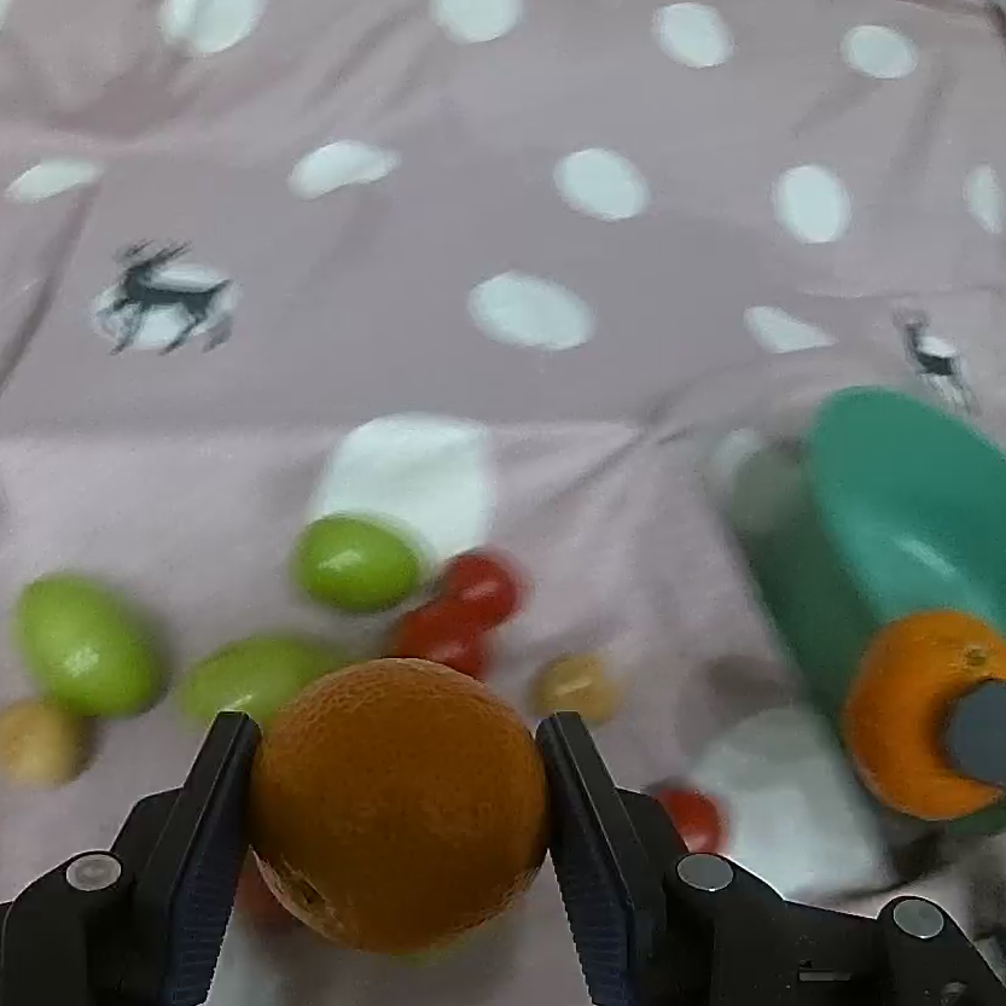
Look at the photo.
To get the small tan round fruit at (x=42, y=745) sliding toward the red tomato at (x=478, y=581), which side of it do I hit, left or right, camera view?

left

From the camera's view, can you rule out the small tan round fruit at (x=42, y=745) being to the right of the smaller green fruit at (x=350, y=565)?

yes

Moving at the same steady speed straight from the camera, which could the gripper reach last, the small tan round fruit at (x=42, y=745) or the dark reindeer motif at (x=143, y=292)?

the dark reindeer motif

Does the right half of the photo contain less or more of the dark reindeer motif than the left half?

less

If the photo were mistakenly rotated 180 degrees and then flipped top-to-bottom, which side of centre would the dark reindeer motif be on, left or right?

right

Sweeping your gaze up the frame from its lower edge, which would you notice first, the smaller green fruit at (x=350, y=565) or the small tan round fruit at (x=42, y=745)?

the small tan round fruit

